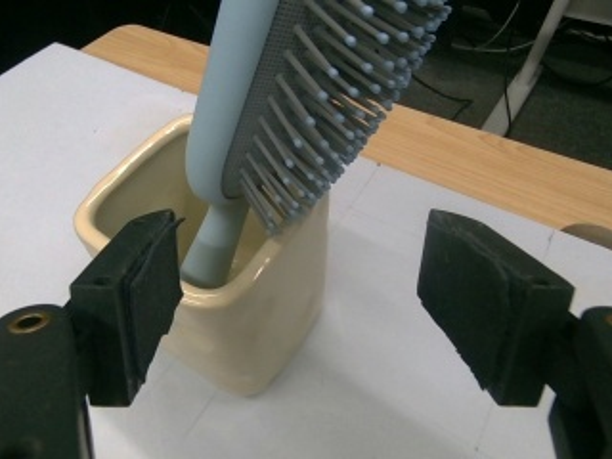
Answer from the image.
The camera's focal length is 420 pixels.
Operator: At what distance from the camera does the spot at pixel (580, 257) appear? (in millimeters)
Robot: 267mm
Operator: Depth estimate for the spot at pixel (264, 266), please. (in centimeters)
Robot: 13.7cm
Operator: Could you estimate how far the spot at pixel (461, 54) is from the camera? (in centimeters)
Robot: 160.1cm
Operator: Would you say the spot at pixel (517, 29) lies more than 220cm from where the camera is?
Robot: no
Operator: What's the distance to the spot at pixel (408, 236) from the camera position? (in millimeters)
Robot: 277mm
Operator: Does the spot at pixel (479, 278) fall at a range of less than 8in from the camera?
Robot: yes
